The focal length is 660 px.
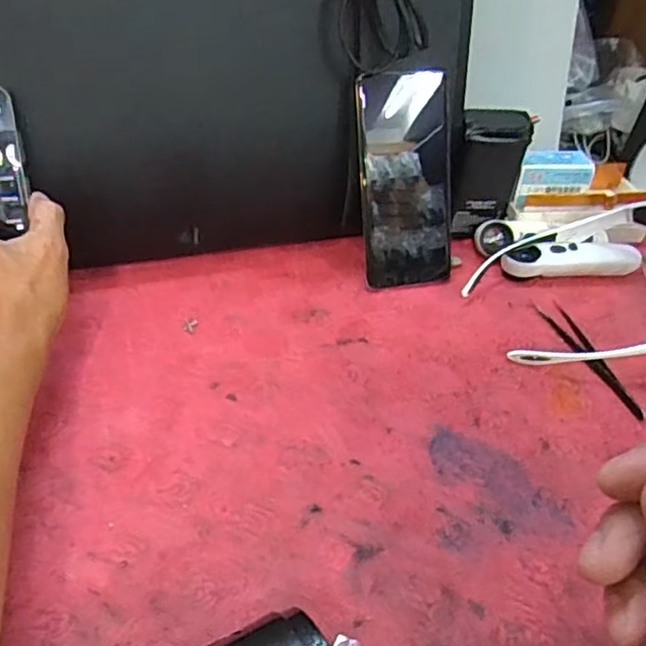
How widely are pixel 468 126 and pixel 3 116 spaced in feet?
1.10

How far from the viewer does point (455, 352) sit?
46.8 cm

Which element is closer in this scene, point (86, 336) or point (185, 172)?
point (86, 336)

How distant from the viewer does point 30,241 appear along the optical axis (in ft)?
1.29

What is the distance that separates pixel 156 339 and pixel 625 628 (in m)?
0.35

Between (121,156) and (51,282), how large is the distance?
129mm

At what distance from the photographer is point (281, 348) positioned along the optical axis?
45.6cm

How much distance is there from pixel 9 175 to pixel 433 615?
360 millimetres

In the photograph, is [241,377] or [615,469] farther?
[241,377]

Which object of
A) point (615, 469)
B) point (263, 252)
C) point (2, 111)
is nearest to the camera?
point (615, 469)

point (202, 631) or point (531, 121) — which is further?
point (531, 121)

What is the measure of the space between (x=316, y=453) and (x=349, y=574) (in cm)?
7.9

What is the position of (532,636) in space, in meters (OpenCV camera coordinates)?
(0.097, 0.146, 0.303)

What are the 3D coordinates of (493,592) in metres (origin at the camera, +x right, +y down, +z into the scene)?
(0.084, 0.132, 0.320)

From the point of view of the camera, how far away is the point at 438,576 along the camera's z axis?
0.32 m

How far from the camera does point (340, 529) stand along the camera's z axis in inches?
13.38

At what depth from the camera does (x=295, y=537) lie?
0.34 metres

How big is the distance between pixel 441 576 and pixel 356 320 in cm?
21.0

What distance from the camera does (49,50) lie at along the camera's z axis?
42.4 centimetres

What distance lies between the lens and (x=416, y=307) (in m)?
0.50

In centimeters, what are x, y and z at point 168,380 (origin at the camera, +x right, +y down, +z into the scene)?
(-10.0, 3.7, 42.6)

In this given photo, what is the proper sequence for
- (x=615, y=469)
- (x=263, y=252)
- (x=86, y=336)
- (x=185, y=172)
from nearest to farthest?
1. (x=615, y=469)
2. (x=86, y=336)
3. (x=185, y=172)
4. (x=263, y=252)

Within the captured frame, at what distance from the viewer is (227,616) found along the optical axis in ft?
0.99
